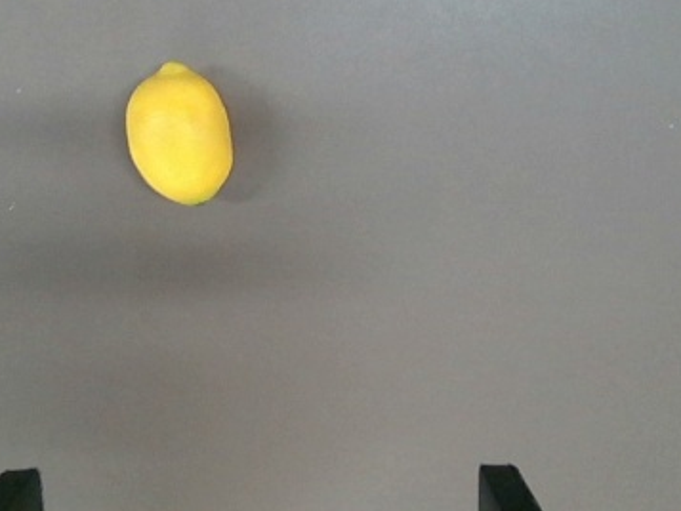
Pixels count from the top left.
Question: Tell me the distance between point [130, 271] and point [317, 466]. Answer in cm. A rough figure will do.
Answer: Around 21 cm, point to point.

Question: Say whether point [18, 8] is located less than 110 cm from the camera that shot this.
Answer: yes

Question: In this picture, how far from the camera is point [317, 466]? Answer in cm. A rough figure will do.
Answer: 58 cm.

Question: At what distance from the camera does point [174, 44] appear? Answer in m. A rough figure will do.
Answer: Approximately 0.48 m.

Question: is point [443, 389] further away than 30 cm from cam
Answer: yes

